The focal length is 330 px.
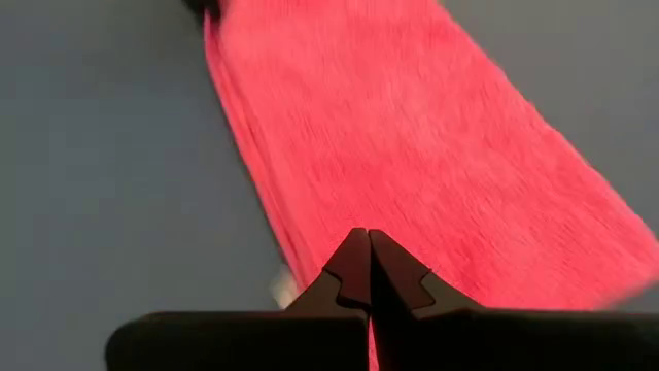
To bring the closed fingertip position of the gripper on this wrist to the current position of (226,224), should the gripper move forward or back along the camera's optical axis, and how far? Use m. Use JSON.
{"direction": "forward", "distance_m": 0.050}

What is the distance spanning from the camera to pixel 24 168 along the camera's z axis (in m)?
0.165

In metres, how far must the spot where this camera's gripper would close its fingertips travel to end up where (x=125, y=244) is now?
0.111

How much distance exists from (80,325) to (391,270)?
132mm

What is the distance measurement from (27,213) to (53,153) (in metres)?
0.035

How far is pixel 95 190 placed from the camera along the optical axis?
16.1cm

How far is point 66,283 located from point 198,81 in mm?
127

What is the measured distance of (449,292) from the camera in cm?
6.5

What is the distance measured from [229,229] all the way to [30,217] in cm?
9.1

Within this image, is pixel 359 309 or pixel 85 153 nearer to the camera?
pixel 359 309

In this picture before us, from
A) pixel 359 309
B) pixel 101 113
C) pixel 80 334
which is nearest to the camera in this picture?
pixel 359 309

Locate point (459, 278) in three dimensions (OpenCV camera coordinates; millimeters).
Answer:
(57, 41, 147)

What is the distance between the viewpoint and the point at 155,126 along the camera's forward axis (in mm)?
184

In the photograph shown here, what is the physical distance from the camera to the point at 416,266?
0.077m

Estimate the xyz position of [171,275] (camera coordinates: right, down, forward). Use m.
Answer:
(-0.070, 0.039, 0.145)

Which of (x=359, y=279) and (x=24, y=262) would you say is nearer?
(x=359, y=279)

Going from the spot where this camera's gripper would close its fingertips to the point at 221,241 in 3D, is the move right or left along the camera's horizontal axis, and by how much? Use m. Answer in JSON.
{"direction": "left", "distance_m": 0.061}

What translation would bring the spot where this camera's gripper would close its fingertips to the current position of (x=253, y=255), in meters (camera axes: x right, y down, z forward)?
(-0.046, 0.013, 0.044)

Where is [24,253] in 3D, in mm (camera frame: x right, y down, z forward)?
(-134, 29, 144)

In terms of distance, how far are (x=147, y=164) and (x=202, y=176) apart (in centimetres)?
2.9

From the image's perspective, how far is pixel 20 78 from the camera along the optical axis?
19.5 cm

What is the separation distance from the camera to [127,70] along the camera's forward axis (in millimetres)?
205

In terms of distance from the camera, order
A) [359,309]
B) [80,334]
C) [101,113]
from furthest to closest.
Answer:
[101,113] > [80,334] > [359,309]

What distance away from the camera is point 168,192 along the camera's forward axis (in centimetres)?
16.4

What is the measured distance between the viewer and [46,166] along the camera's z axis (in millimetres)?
166

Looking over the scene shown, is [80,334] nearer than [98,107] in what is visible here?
Yes
